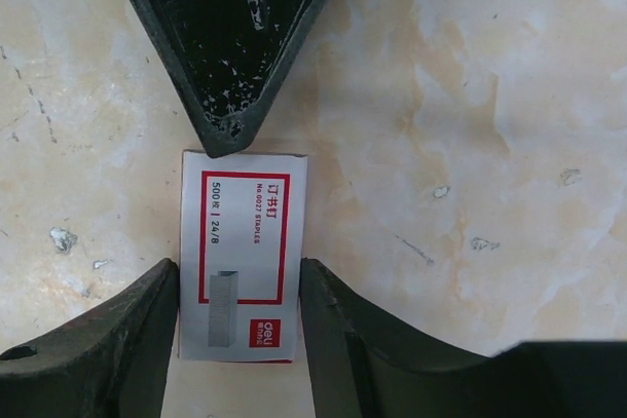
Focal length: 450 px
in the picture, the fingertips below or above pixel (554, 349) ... above
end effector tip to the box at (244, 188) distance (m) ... 0.029
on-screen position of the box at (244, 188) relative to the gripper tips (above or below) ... above
